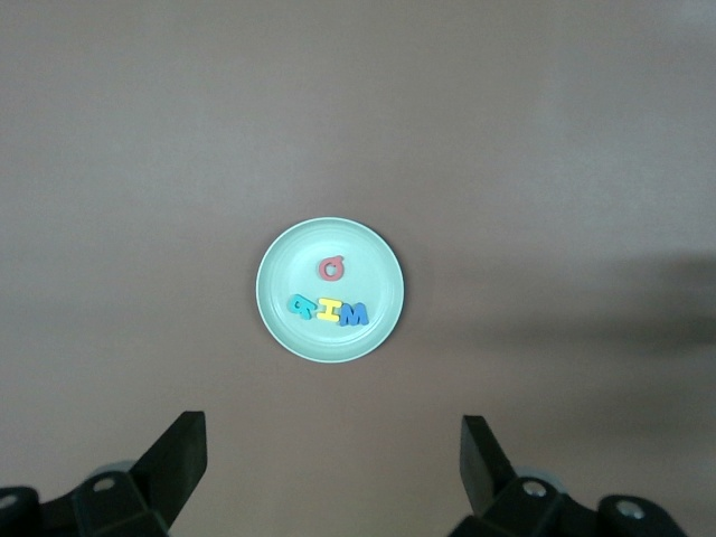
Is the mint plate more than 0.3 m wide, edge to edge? no
